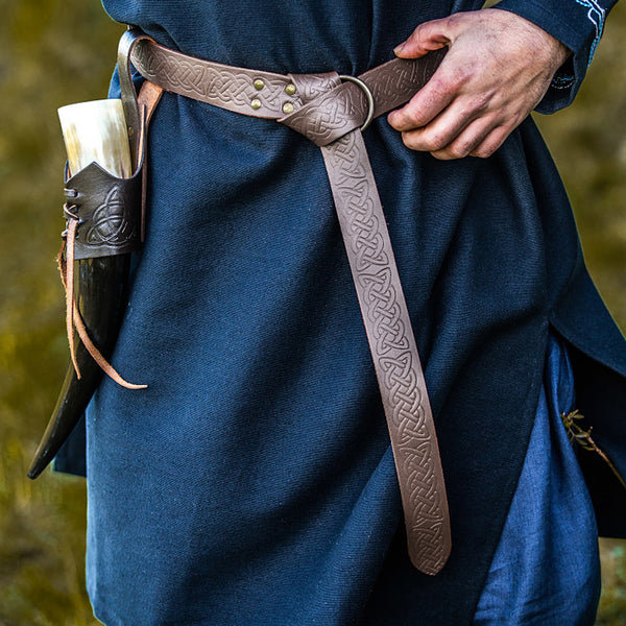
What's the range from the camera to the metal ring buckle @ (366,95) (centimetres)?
78.6 centimeters
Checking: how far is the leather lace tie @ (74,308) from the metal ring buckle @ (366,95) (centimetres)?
25.2 centimeters
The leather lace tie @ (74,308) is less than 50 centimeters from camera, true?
nope
